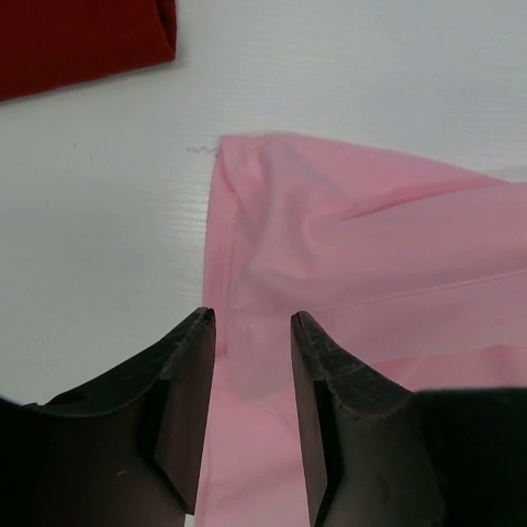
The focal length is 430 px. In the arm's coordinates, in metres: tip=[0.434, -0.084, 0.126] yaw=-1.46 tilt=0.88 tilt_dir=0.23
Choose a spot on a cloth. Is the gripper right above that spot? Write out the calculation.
Cloth: at (455, 277)
Going straight down, the gripper lands at: (285, 293)
Offset right in the picture ≈ 0.096 m
Offset up in the picture ≈ 0.009 m
Picture right, in the arm's axes = (cos(yaw), sin(yaw)) = (cos(-1.46), sin(-1.46)) = (0.111, -0.994)
Picture up, in the arm's axes = (-sin(yaw), cos(yaw)) = (0.994, 0.111)
Move = offset right × picture right + offset up × picture up = 0.096 × (0.111, -0.994) + 0.009 × (0.994, 0.111) = (0.020, -0.094) m
Goal = tip + move = (0.434, -0.084) + (0.020, -0.094) = (0.454, -0.178) m
Distance to move = √(0.020² + (-0.094)²) = 0.096 m
Lined up (within 0.02 m)? 0.096 ≥ 0.02, so no
